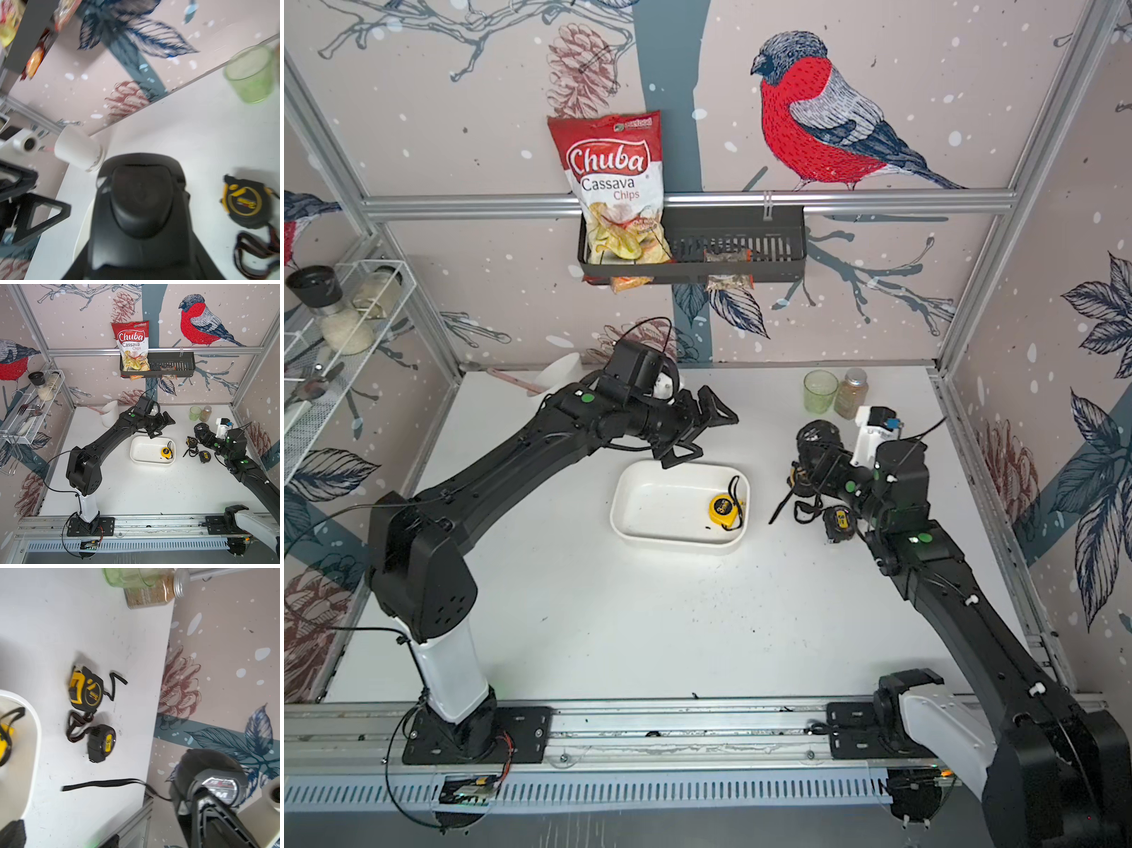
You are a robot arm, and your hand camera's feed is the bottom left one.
Is the dark tape at pixel 100,742 on the left or right of the gripper as seen in the photo? -> left
Measure the sideways offset of the yellow-black tape at pixel 86,690 from the jaws. (in cm) -> left by 4.9
Distance from the jaw tips to the dark tape at pixel 100,742 along the approach axis (cm)? Just the number. -> 25.0
Looking at this photo, what's the depth of the yellow-black tape at pixel 86,690 (cm)? Just the number. -> 31.8
